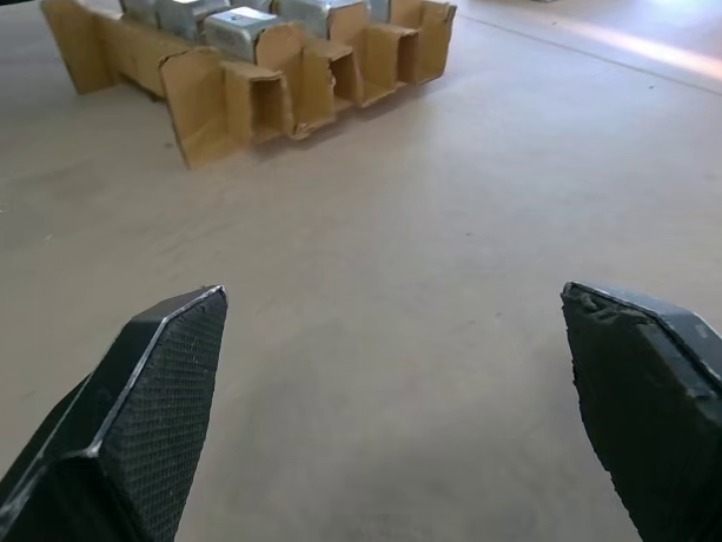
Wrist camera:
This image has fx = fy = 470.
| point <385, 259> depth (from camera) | 157 mm. |
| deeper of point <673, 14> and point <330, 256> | Point <673, 14>. |
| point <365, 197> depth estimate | 186 mm. |
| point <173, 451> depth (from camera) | 72 mm. |
